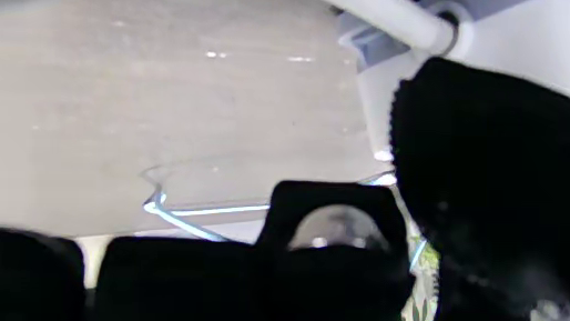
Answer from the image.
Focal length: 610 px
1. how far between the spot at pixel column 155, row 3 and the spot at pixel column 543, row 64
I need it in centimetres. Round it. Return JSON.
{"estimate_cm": 7}
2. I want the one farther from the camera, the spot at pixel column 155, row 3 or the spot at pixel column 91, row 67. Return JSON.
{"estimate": "spot at pixel column 91, row 67"}
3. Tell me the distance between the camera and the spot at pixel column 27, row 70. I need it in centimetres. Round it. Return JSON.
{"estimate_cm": 12}
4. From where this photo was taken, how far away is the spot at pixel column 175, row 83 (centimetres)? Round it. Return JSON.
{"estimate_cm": 15}
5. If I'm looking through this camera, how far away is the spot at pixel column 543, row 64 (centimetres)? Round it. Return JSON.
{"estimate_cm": 11}
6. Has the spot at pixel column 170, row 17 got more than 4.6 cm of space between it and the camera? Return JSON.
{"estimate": true}
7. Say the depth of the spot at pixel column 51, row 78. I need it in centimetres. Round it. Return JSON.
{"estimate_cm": 13}
